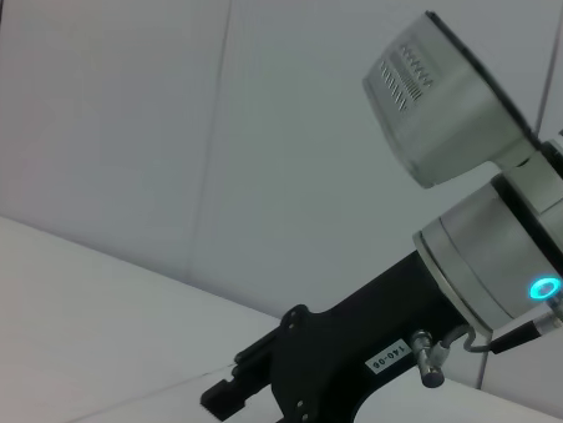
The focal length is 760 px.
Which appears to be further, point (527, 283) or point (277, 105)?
point (277, 105)

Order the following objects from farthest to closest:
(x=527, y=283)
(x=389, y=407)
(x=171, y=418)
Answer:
(x=389, y=407) > (x=171, y=418) > (x=527, y=283)

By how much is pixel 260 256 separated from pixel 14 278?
0.29m

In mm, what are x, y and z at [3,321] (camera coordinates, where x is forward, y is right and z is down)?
(702, -260, 102)

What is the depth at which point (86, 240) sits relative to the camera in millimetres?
1061

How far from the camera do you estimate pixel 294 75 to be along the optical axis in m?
0.90

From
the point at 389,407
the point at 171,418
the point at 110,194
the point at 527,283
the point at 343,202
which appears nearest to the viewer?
the point at 527,283

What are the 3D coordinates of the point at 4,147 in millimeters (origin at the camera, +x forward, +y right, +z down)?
(1128, -415, -95)

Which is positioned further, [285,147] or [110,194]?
[110,194]

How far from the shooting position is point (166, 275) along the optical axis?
3.264 feet

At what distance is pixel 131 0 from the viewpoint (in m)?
1.01

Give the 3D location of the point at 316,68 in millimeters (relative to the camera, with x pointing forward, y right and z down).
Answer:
(881, 41, -165)

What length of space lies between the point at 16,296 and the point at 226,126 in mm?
326

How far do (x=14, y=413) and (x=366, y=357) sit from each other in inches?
10.80

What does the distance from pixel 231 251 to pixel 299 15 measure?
29.6 centimetres

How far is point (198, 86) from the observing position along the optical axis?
963 mm

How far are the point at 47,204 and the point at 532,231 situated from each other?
861 mm

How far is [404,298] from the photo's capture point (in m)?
0.39

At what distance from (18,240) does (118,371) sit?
17.50 inches

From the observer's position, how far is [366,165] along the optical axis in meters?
0.85

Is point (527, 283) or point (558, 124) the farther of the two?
point (558, 124)

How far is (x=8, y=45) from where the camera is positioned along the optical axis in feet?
3.65

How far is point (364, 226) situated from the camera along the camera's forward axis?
0.86 m
